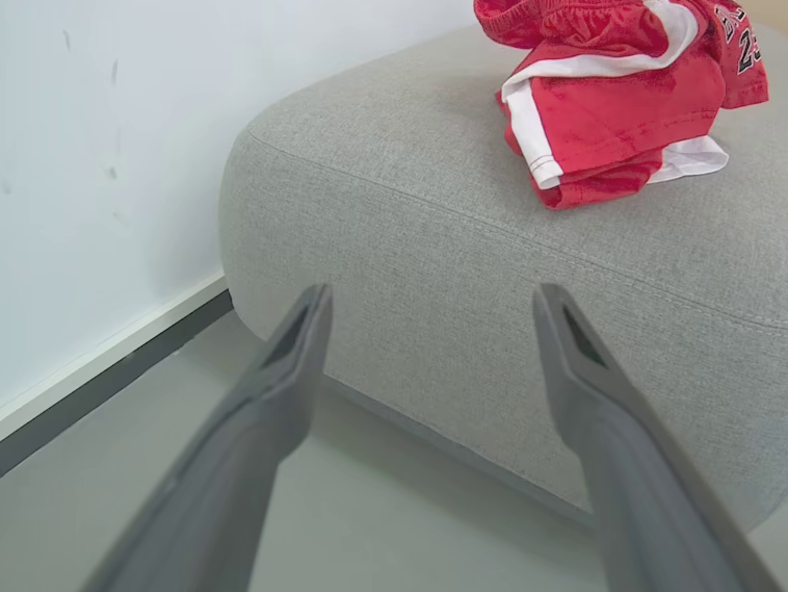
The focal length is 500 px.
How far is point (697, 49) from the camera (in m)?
0.357
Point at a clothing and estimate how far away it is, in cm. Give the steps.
Location: (606, 94)
Edges: (496, 95), (753, 33)
Size in pixels = sqrt((753 - 496)^2 + (95 - 33)^2) = 264 px
True size ≈ 19.2 cm
Depth = focal length * true size / size in pixels = 500 * 19.2 / 264 = 36.4 cm
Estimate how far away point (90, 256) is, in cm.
49.9
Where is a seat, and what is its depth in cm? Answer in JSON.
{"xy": [596, 282], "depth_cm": 34.6}
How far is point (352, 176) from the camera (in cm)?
40.6
